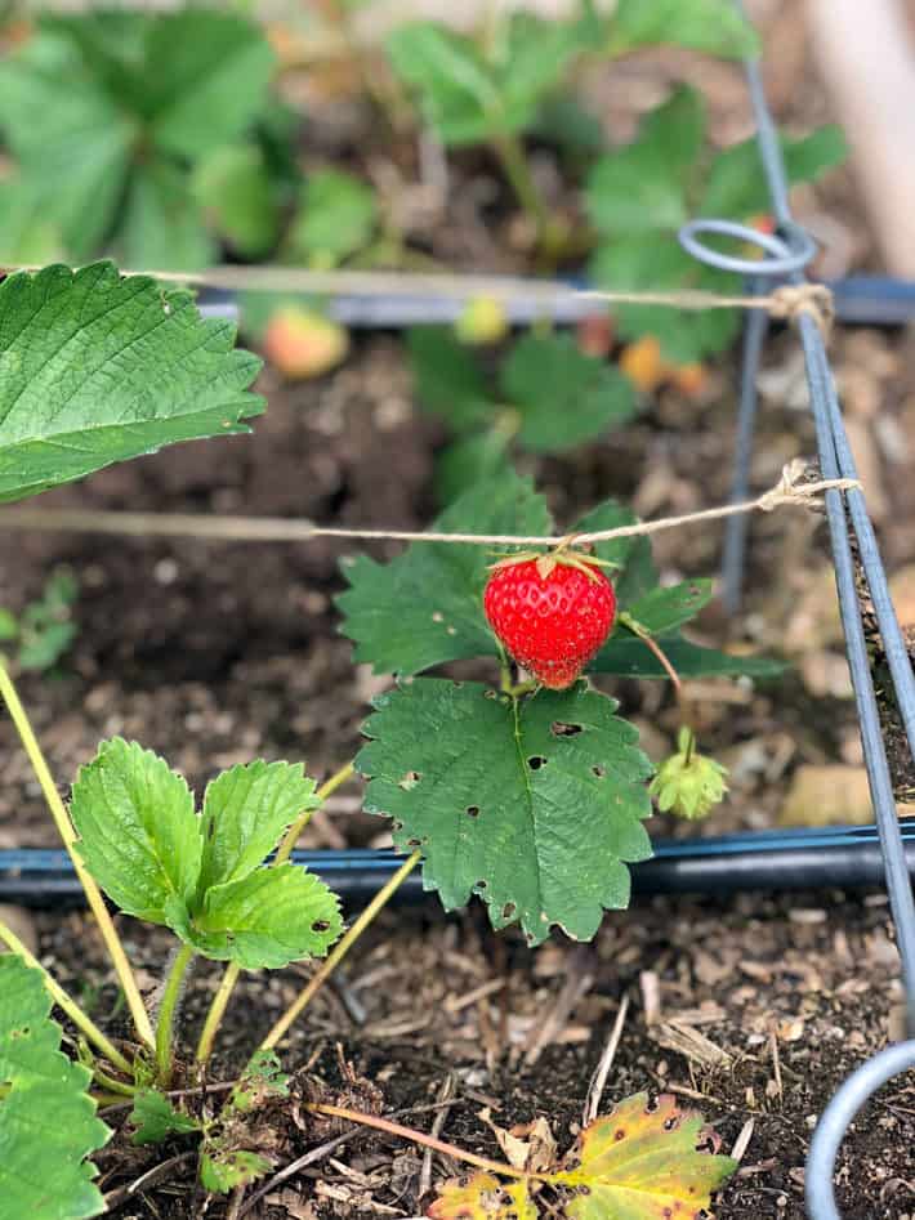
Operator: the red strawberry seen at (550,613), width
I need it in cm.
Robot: 2.8
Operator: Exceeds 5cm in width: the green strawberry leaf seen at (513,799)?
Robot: Yes.
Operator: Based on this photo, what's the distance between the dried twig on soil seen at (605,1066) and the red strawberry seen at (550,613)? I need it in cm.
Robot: 11.9
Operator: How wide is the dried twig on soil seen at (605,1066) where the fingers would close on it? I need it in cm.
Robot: 0.3
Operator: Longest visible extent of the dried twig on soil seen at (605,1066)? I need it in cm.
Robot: 3.2
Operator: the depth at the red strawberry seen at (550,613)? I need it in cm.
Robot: 44.7
